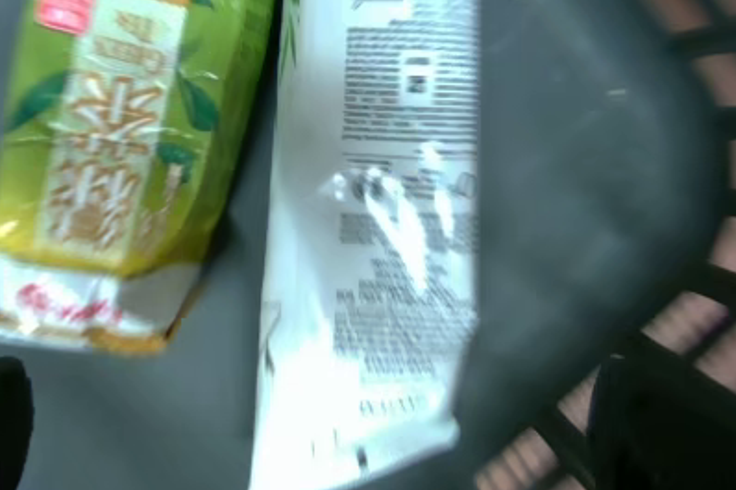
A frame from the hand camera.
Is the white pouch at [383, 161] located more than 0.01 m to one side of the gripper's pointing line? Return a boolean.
true

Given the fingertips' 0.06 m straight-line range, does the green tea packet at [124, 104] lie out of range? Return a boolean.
true

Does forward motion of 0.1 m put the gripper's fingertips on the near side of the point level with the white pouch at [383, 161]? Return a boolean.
false

